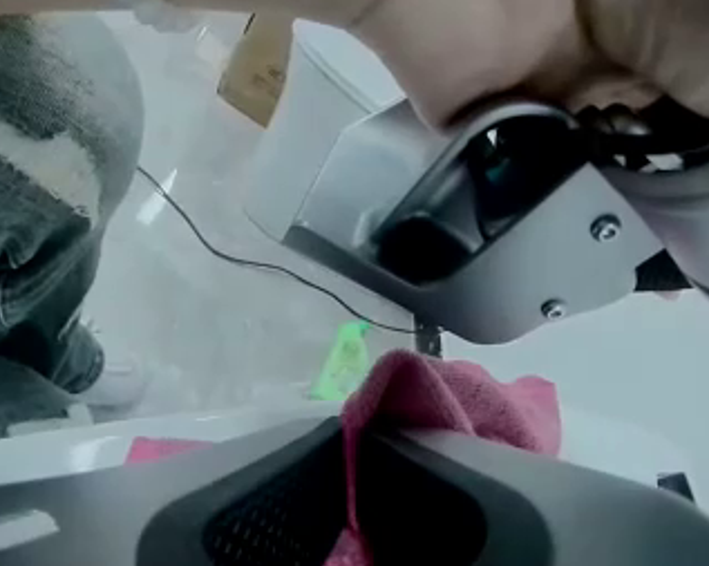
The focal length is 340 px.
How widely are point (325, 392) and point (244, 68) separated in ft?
2.88

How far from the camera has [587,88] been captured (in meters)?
0.05

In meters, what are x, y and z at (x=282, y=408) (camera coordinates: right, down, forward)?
(-0.126, 0.225, 0.584)

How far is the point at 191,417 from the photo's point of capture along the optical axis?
1.606 ft

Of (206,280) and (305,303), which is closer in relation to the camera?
(206,280)

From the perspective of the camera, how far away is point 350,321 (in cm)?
77.9

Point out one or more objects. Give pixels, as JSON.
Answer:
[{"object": "cloth", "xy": [448, 399]}]

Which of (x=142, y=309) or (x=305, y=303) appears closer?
(x=142, y=309)

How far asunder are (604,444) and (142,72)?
1169 mm

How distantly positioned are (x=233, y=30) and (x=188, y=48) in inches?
12.84

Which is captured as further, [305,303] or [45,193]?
[305,303]

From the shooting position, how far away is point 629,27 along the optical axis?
38mm

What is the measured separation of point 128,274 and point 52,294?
38.1cm

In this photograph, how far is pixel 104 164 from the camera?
11.9 cm

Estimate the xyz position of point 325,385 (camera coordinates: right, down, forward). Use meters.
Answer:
(-0.057, 0.205, 0.661)

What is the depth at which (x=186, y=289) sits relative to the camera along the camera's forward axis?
0.59 m

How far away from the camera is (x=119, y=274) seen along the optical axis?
52.3 cm

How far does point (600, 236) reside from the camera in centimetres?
6.2
